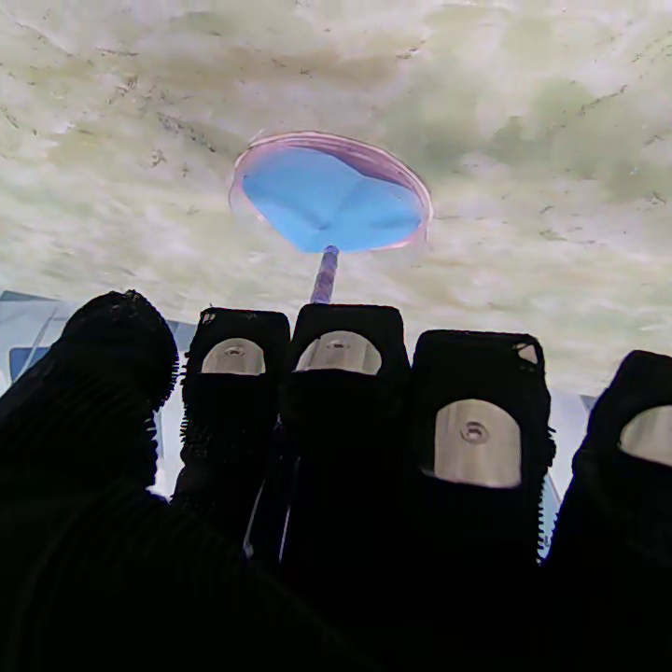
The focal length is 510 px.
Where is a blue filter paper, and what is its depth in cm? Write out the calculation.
Location: (329, 206)
Edges: (248, 172), (401, 240)
Size in the image = √((401 - 248)² + (240 - 172)²) = 167 px
Real size ≈ 7.2 cm
Depth = focal length × real size / size in the image = 510 × 7.2 / 167 = 22.0 cm
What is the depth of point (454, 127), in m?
0.163
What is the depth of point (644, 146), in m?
0.154
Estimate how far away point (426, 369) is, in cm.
8.6
